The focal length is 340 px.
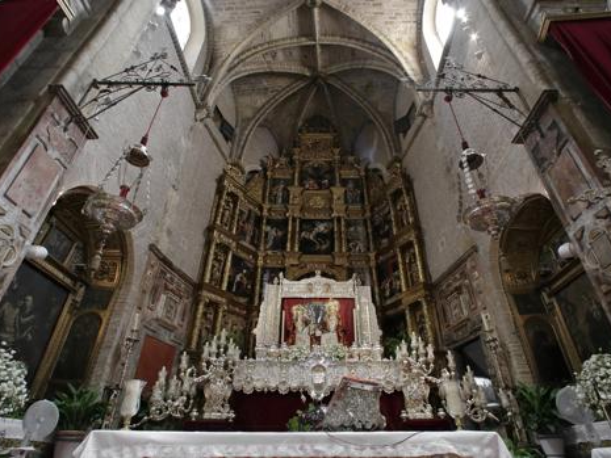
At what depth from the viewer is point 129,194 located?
8.98 meters

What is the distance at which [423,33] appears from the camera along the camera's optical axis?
13565 millimetres

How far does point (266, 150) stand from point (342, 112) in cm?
523

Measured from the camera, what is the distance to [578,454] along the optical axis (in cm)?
574

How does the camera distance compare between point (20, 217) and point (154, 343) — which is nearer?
point (20, 217)

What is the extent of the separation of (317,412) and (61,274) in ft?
23.4

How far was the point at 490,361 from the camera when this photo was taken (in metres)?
8.02

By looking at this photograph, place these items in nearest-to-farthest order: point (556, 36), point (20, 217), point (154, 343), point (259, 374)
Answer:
1. point (20, 217)
2. point (556, 36)
3. point (259, 374)
4. point (154, 343)

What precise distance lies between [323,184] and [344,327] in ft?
29.3

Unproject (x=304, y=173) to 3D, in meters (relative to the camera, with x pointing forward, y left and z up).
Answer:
(18.73, 0.05, 3.06)

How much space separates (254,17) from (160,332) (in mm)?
13396

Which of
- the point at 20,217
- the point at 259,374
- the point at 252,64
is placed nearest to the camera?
the point at 20,217

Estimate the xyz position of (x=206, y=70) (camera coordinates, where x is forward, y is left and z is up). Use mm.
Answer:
(14518, 4184, 6776)

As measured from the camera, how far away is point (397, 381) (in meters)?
7.86

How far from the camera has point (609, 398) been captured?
3.61m

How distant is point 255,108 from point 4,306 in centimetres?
1432

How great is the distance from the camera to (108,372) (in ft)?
26.1

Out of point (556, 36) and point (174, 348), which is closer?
point (556, 36)

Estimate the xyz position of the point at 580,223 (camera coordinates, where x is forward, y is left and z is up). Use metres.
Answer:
(4.58, -3.83, 0.07)

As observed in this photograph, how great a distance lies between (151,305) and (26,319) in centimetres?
272

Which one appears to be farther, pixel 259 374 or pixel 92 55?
pixel 259 374

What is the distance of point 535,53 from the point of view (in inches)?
231

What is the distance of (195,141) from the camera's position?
13.1 meters
